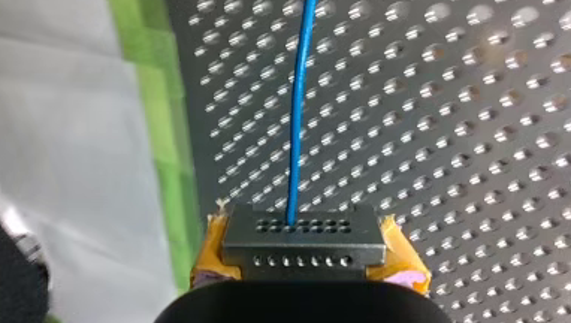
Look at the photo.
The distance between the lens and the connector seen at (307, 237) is 12.3 centimeters.
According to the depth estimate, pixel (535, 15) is 20.6 centimeters from the camera.
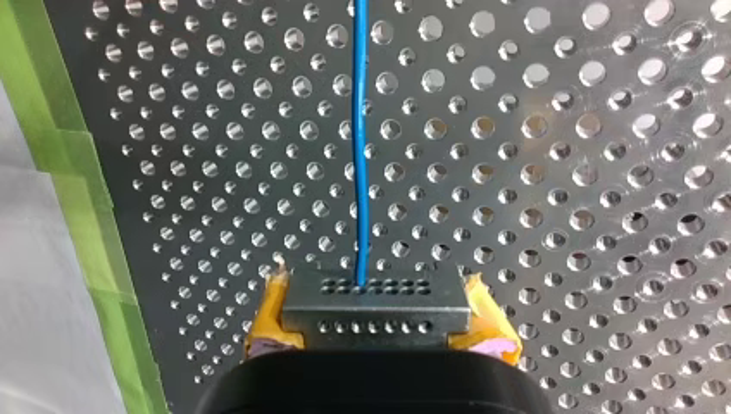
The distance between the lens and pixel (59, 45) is 26.7 centimeters.
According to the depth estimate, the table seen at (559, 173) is 21.4 centimeters from the camera.
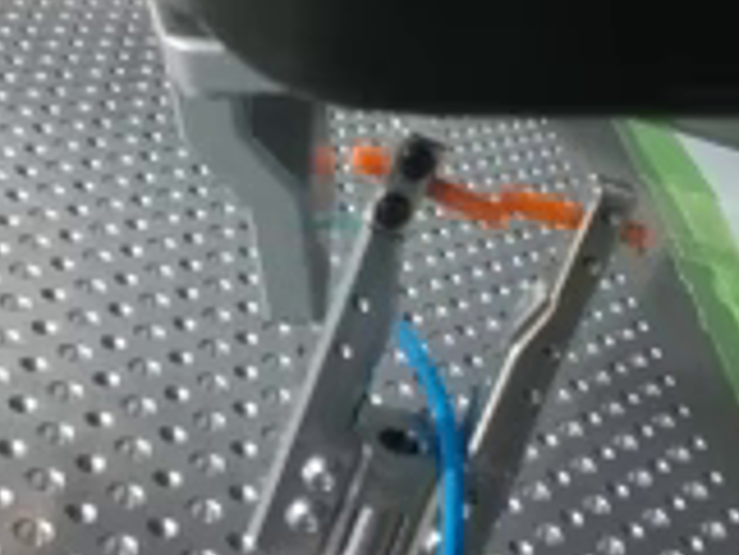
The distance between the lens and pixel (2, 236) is 45.5 centimeters.
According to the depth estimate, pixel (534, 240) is 59.2 centimeters from the camera.
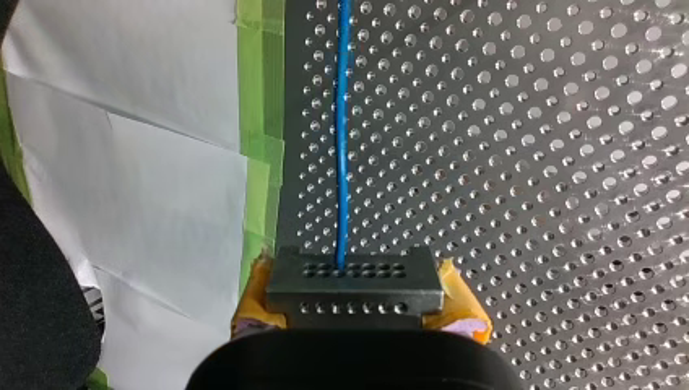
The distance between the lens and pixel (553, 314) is 39.7 centimeters.
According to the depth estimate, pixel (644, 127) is 32.8 centimeters from the camera.
